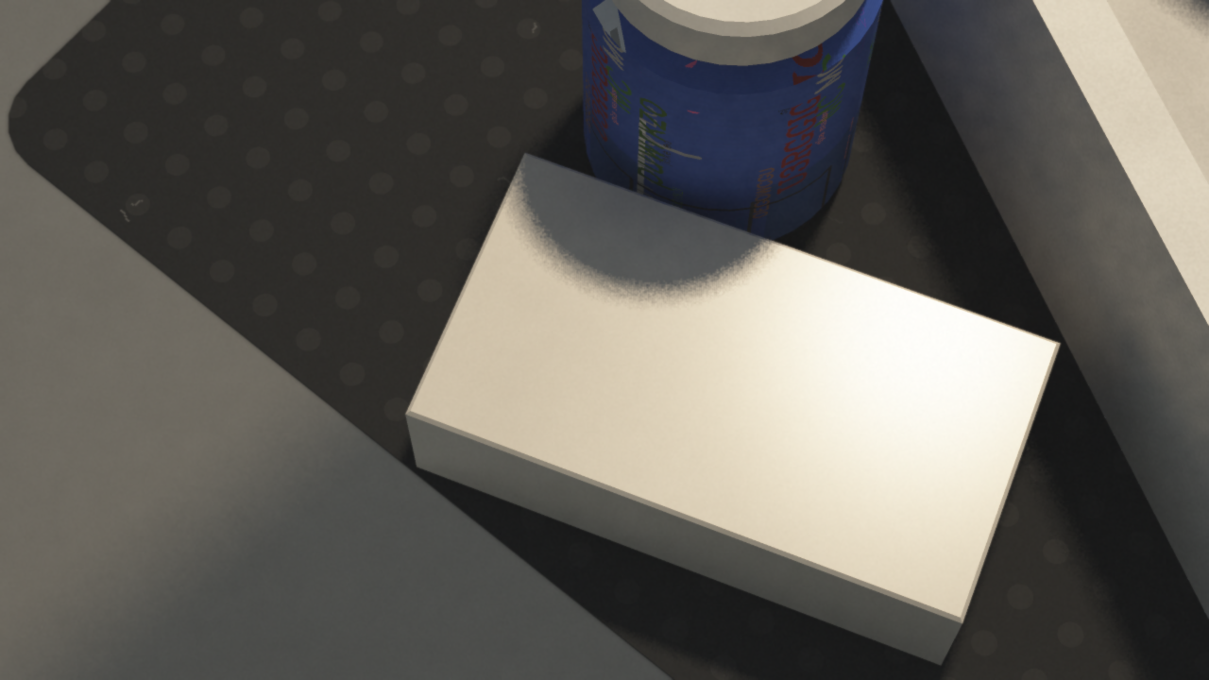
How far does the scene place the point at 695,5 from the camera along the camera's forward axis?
1.459 ft

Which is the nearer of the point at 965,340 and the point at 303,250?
the point at 965,340

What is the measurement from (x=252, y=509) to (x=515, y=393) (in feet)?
3.231

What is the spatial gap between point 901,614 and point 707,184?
9.7cm

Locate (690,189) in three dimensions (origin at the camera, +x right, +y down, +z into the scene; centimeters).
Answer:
(1.8, -3.2, 50.1)

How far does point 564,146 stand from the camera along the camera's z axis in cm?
54.3

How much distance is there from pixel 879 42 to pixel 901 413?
0.110m

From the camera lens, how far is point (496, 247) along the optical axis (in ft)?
1.628

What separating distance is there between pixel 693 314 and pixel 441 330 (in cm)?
6.5

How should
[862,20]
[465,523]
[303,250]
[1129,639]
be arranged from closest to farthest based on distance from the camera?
1. [862,20]
2. [1129,639]
3. [303,250]
4. [465,523]

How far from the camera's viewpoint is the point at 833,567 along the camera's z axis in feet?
1.542

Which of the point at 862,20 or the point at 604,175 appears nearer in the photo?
the point at 862,20

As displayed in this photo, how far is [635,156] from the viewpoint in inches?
19.68

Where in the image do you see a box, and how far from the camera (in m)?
[731,406], 0.483 m

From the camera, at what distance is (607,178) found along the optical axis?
52.3cm

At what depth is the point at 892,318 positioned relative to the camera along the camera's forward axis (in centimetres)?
49.0

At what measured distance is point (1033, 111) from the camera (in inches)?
19.41

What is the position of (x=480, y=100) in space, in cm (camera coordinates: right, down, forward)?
(-2.8, -5.5, 54.7)
